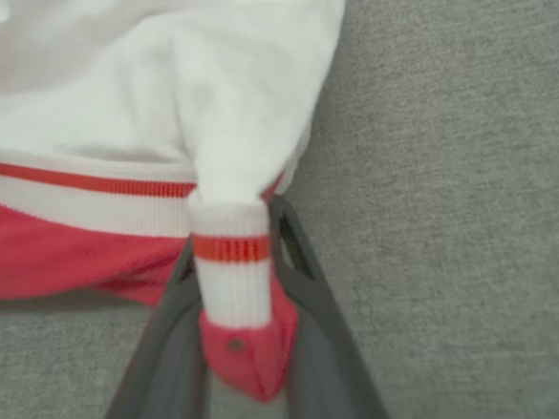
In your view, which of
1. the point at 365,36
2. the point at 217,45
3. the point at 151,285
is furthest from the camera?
the point at 365,36

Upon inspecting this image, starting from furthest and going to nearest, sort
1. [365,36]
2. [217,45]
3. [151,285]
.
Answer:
1. [365,36]
2. [151,285]
3. [217,45]

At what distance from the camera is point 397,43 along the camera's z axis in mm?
141

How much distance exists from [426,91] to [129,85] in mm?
80

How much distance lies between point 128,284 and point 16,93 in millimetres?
65

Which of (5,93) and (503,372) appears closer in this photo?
(503,372)

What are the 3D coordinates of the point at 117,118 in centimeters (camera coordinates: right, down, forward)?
(-3.9, -2.2, 10.9)

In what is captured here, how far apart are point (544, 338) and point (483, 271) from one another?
0.056 feet

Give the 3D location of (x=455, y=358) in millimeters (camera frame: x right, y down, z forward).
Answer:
(37, 31, 106)

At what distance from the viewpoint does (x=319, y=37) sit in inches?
4.26

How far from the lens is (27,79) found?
12.6 cm

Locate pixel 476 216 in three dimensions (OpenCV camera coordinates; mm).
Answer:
(46, 1, 116)

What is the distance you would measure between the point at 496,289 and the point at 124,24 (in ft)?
0.371

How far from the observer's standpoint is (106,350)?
0.405 feet

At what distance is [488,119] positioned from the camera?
12.4cm

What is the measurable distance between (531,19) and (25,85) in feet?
0.475

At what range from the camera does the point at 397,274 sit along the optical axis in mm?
115

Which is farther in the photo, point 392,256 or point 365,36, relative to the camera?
point 365,36

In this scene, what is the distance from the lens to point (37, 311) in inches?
5.20

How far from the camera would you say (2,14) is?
11.7 centimetres

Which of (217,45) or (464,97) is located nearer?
(217,45)

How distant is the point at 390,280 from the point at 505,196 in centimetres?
3.3

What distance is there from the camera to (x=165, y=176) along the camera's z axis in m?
0.104
